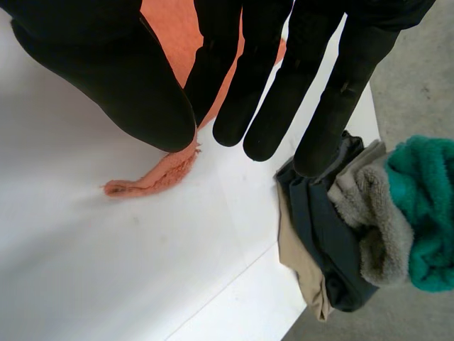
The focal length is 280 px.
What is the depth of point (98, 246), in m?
0.227
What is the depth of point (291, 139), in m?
0.420
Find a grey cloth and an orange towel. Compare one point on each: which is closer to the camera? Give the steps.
Grey cloth: pixel (360, 195), depth ≈ 33.3 cm
Orange towel: pixel (172, 18), depth ≈ 28.4 cm
Compare the depths: 28.4 < 33.3
Closer: orange towel
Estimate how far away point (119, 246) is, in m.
0.239
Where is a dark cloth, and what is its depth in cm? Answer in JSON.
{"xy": [330, 241], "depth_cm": 34.8}
